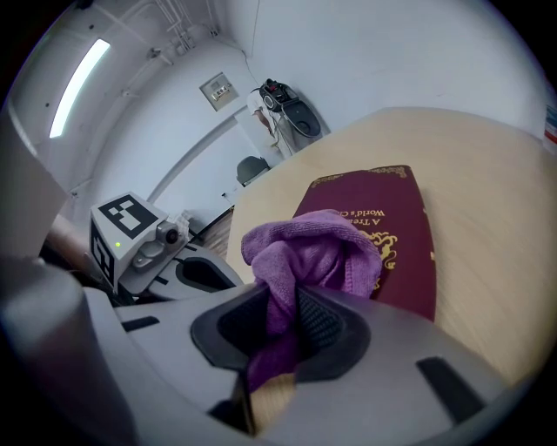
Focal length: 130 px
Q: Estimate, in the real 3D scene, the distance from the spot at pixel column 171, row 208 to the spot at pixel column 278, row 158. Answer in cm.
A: The actual distance between the spot at pixel column 171, row 208 and the spot at pixel column 278, row 158 is close to 254.3 cm.
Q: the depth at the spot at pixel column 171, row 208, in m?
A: The camera sees the spot at pixel column 171, row 208 at a depth of 2.352 m.
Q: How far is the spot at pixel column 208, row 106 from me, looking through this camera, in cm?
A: From the lens, the spot at pixel column 208, row 106 is about 159.8 cm away.
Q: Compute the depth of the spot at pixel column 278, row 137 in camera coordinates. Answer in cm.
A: The spot at pixel column 278, row 137 is at a depth of 131.2 cm.
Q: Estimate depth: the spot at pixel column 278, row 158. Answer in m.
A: The spot at pixel column 278, row 158 sits 2.261 m from the camera.
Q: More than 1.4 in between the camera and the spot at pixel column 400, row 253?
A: yes
